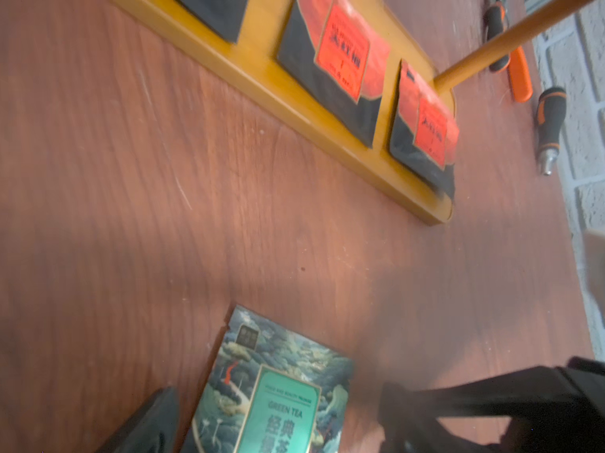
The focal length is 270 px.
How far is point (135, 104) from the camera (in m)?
0.110
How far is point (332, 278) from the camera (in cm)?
15.6
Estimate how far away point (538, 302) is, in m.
0.343
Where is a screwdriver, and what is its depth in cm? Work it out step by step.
Location: (552, 102)
Opposite edges: (543, 174), (554, 86)
Apparent size = √((554 - 543)² + (174 - 86)²) = 89 px
Physical size ≈ 14.2 cm
Depth = focal length · physical size / apparent size = 270 · 14.2 / 89 = 43.1 cm
